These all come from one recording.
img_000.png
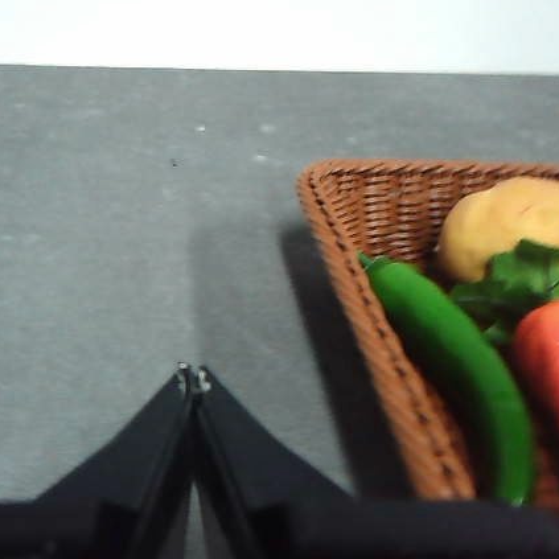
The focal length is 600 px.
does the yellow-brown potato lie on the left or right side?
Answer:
right
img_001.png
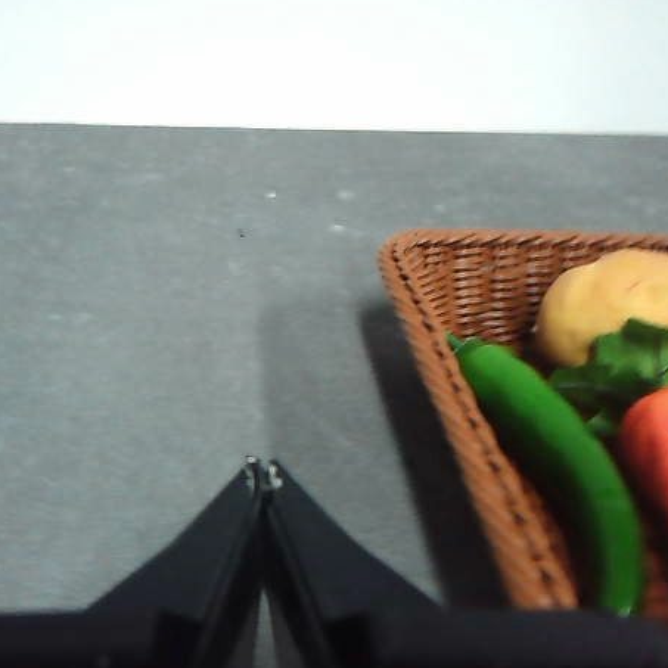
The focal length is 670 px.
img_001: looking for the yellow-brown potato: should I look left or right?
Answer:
right
